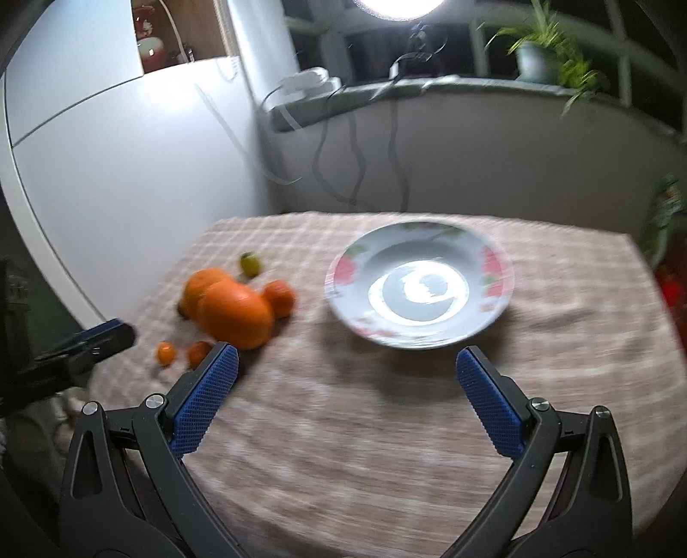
> Guess how far the surface at <485, 212> is from the lens.
1) 117.2 cm
2) 222.6 cm
3) 32.5 cm
4) 61.7 cm
4
> Is it the case that the surface at <186, 215> lies farther from the camera than the surface at <341, 175>?
1) No
2) Yes
1
> Depth order question: does the surface at <555, 341> come after the surface at <227, 227> going away from the camera?
1) Yes
2) No
2
> Give me the direct distance from the surface at <485, 212> to the surface at <243, 242>.
1) 87.3 cm
2) 58.7 cm
2
> What's the straight distance from the surface at <227, 227> over to the surface at <186, 215>?
1) 10.7 cm
2) 96.3 cm
3) 22.3 cm
4) 46.3 cm
1
> Depth estimate for the surface at <390, 486>, please.
1) 4.9 cm
2) 13.9 cm
3) 8.2 cm
4) 23.4 cm
2
> From where this photo was taken, how far away is the surface at <243, 242>?
1) 44.2 cm
2) 14.6 cm
3) 76.7 cm
4) 25.4 cm
1
> What's the straight distance from the surface at <341, 175> over to the surface at <390, 486>?
1) 67.9 cm
2) 34.9 cm
3) 131.9 cm
1
